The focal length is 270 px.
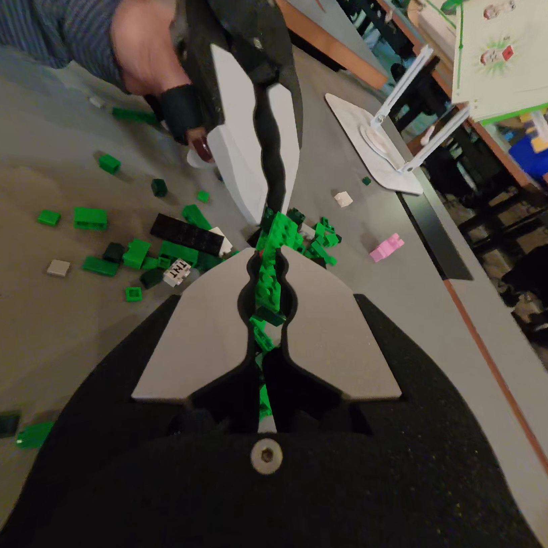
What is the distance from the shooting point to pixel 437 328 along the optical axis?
0.32m

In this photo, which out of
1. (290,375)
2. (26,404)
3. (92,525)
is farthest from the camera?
(26,404)

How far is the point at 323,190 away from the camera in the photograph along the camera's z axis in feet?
1.09

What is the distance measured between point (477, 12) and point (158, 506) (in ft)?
1.61

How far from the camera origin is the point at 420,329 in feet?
0.98

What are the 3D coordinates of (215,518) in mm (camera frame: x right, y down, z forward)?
(-9, 38, 43)

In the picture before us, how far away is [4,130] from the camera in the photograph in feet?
0.53

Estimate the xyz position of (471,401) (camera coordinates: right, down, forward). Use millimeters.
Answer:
(205, 132, 285)

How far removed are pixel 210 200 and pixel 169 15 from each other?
0.12m

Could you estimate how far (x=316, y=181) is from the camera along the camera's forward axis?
1.086ft

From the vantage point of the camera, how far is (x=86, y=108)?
202mm

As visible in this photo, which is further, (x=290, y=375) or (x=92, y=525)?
(x=290, y=375)

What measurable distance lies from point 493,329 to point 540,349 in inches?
115.14

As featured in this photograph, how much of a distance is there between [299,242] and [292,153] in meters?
0.06

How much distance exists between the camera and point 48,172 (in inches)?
6.50

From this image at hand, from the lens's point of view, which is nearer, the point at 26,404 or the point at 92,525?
the point at 92,525

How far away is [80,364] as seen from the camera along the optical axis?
0.13m

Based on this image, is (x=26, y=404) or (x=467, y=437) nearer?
(x=467, y=437)

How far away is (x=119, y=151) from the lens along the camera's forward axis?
19.9cm

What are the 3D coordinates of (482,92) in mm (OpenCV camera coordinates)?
(240, -209, 309)

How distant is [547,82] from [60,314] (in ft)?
1.58

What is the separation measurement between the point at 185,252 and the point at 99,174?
81 millimetres

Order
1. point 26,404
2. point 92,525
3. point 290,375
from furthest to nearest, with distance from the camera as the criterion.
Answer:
1. point 26,404
2. point 290,375
3. point 92,525
